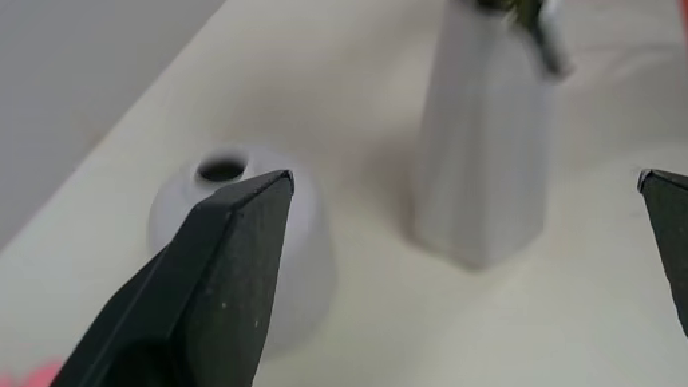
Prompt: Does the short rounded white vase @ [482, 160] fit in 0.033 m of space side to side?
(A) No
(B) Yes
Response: A

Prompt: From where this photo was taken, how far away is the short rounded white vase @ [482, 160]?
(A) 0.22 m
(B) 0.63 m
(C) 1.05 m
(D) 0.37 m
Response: A

